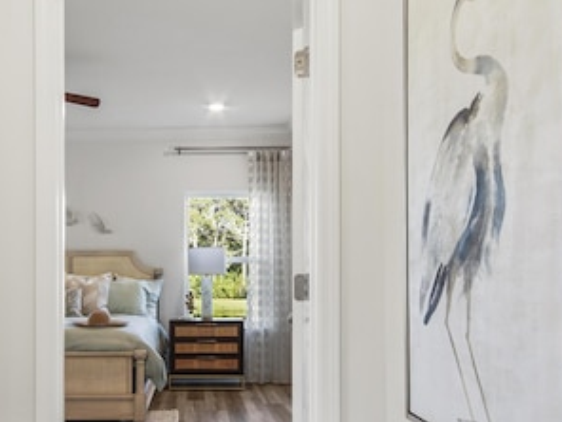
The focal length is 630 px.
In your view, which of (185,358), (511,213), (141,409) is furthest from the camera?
(185,358)

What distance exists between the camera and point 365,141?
1.91 metres

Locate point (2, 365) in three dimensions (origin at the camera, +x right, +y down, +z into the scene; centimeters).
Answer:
(-80, 45, 169)

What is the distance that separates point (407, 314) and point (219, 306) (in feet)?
16.7

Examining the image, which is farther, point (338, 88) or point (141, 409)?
point (141, 409)

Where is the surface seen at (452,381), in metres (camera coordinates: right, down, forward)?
(0.33, 0.34, 1.29)

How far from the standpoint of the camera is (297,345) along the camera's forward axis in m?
2.02

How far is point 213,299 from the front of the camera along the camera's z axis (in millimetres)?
6517

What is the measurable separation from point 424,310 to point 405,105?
52 centimetres

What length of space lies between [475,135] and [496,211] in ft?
0.55

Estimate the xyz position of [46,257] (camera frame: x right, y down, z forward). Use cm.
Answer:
(-68, 13, 174)

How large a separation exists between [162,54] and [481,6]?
3.09 m

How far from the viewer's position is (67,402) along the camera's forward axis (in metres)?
4.18

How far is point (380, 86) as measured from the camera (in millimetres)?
1921

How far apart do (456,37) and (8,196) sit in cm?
123

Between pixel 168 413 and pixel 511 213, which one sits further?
pixel 168 413

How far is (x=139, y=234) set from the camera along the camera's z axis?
634cm

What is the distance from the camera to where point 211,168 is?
6.47 m

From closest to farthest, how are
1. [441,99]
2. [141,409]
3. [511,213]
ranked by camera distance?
1. [511,213]
2. [441,99]
3. [141,409]

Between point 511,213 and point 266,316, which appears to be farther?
point 266,316

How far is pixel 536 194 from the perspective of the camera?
3.33ft

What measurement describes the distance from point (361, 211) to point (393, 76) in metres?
0.39

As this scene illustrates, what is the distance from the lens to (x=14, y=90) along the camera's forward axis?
1.76 meters
